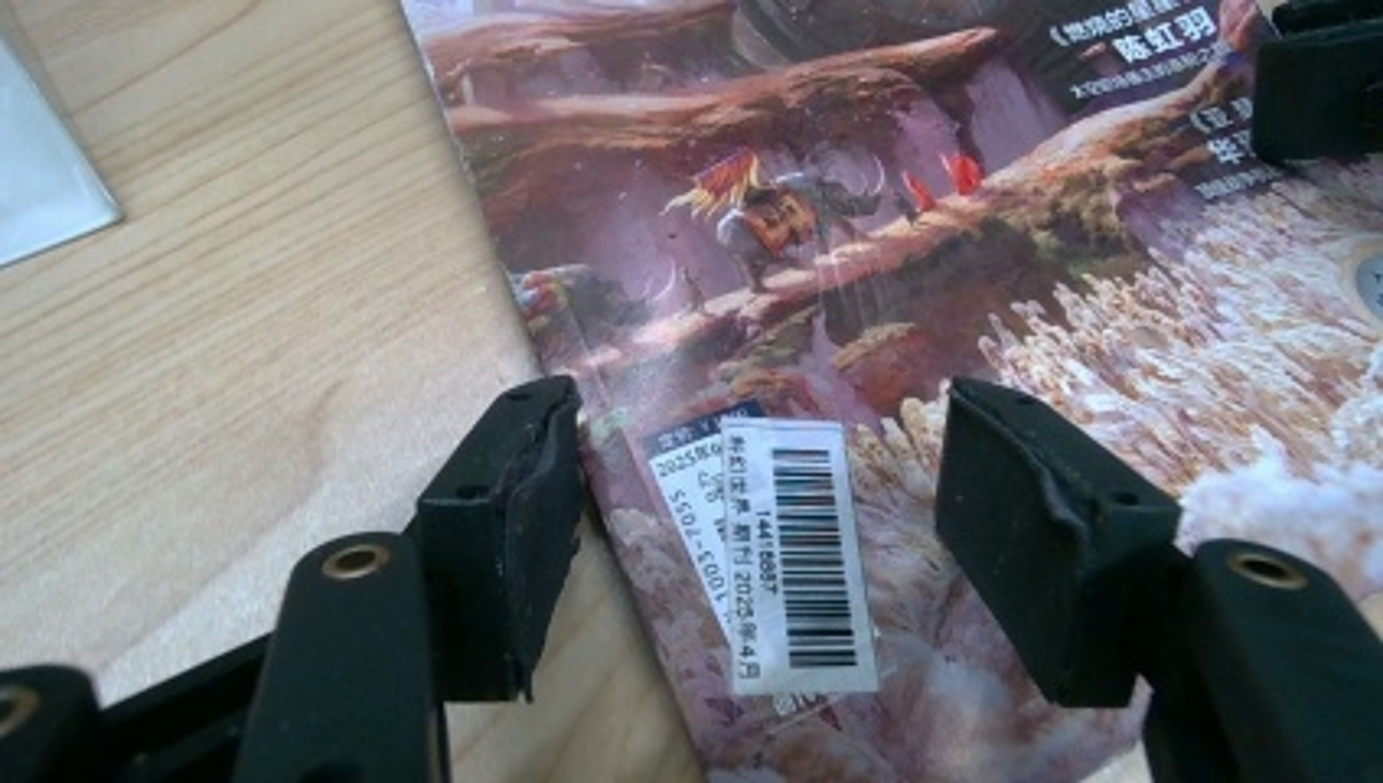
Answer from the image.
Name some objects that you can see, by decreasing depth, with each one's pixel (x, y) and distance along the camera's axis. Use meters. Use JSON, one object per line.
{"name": "colorful magazine", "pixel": [729, 223], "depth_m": 0.133}
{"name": "white paper", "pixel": [797, 575], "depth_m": 0.107}

